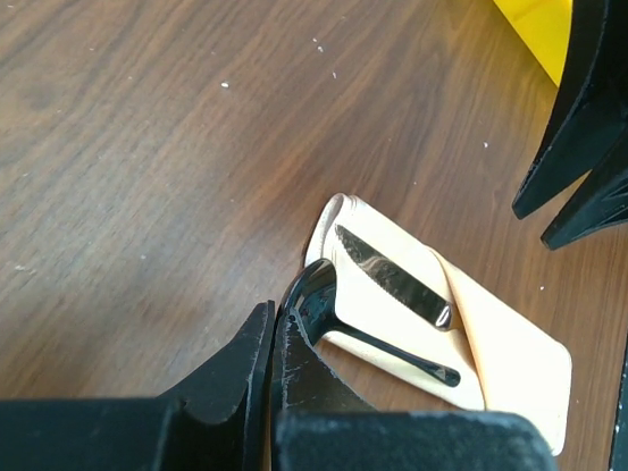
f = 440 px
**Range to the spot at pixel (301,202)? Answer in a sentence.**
The spot at pixel (301,202) lies at roughly 272 mm from the camera.

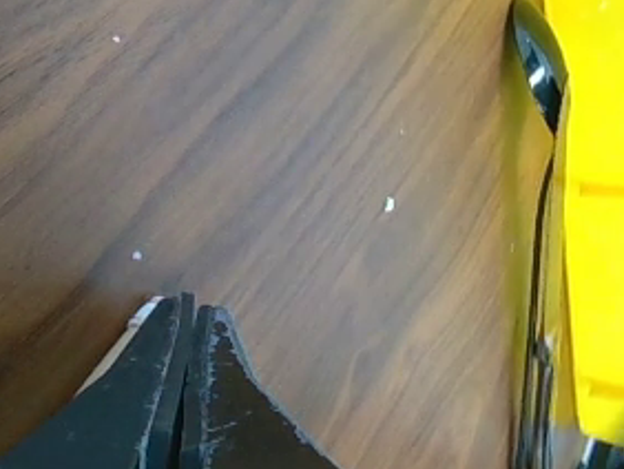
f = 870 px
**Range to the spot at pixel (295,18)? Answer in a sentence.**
The spot at pixel (295,18) lies at roughly 187 mm from the camera.

